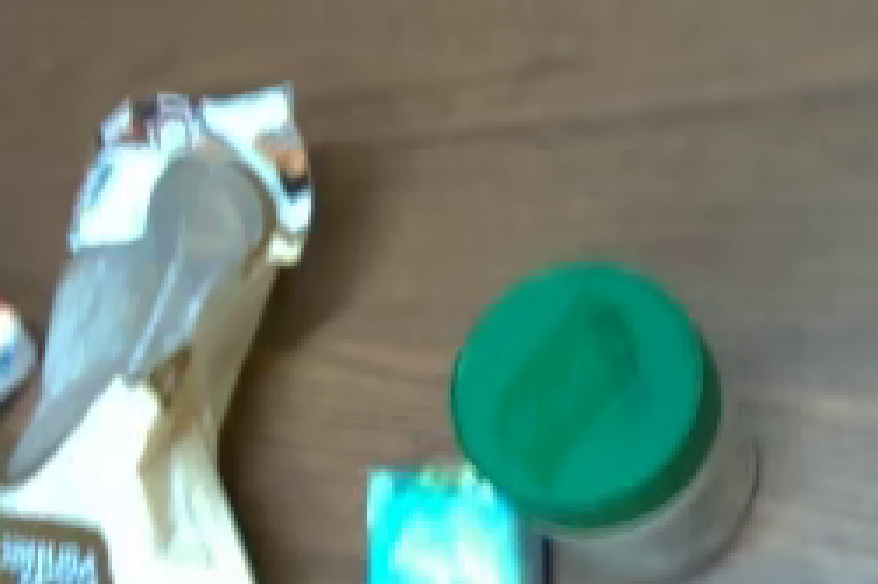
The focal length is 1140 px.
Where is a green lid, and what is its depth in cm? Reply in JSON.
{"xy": [582, 372], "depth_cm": 27.9}
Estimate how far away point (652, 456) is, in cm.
26.5
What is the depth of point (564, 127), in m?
0.41
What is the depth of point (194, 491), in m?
0.35
